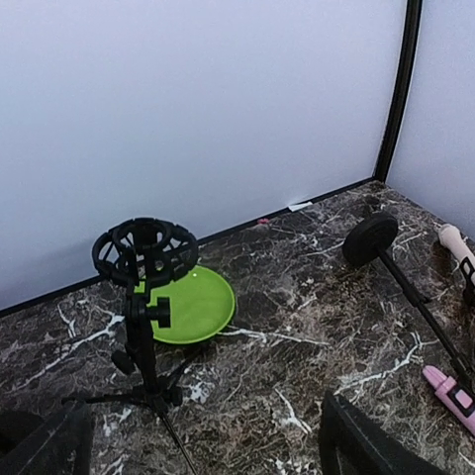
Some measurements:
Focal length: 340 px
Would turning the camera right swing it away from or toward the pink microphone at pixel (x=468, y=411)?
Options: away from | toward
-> toward
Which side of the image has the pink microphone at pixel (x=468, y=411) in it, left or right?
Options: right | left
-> right
